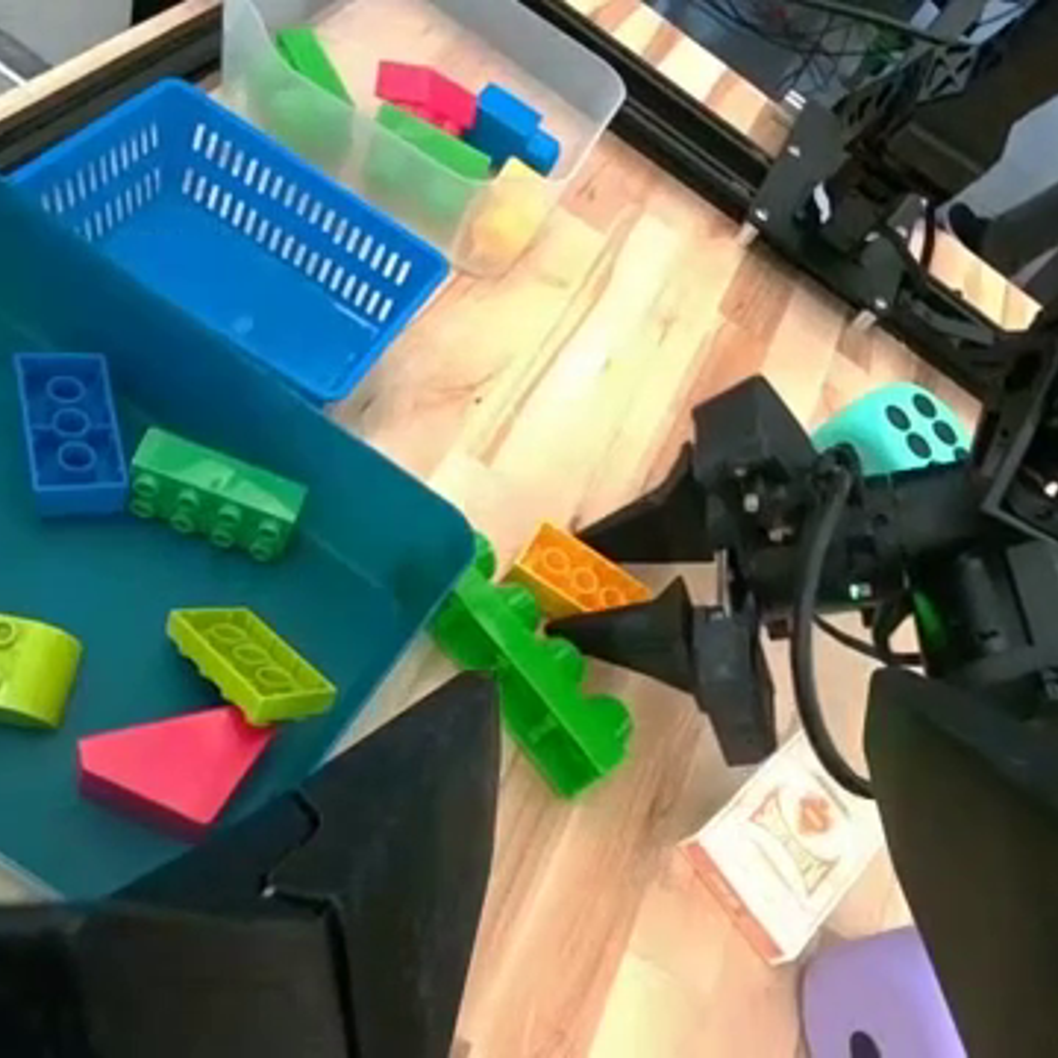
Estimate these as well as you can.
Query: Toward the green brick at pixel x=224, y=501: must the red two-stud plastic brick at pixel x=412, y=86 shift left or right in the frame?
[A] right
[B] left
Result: B
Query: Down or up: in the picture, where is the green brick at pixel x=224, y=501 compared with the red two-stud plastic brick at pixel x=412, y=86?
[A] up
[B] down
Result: B
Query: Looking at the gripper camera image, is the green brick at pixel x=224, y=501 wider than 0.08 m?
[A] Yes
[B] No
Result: B
